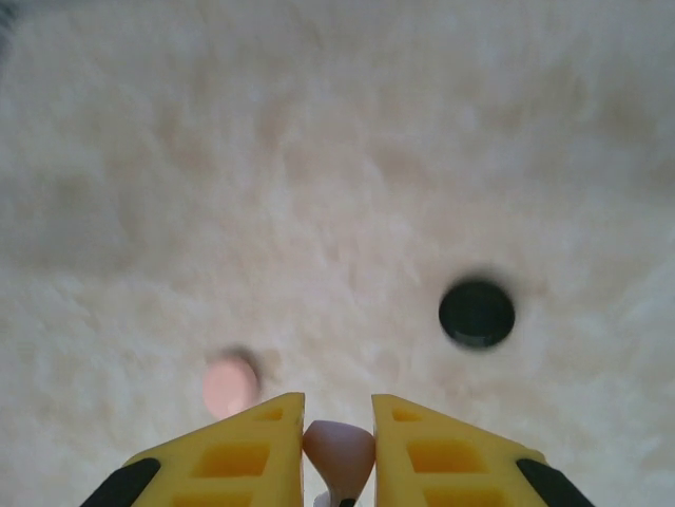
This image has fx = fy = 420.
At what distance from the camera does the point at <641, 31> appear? Roughly 11.3 inches from the viewpoint.
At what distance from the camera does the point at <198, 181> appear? Roughly 16.1 inches from the viewpoint.
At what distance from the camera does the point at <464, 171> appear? Roughly 12.3 inches from the viewpoint.
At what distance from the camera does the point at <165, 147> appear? Roughly 17.2 inches from the viewpoint.
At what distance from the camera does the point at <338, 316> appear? Roughly 12.8 inches from the viewpoint.
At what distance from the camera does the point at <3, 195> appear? Roughly 20.8 inches from the viewpoint.
